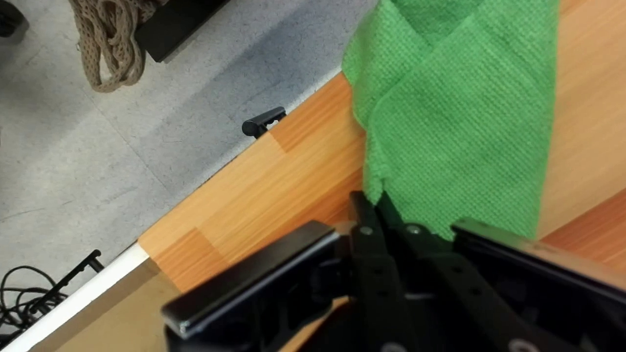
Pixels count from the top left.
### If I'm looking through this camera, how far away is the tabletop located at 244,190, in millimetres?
about 208 millimetres

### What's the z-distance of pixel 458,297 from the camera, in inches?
about 3 inches

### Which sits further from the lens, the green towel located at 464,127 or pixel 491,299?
the green towel located at 464,127

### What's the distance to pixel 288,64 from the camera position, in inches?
about 30 inches

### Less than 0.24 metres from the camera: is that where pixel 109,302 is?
no

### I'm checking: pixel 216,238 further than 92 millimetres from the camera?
yes

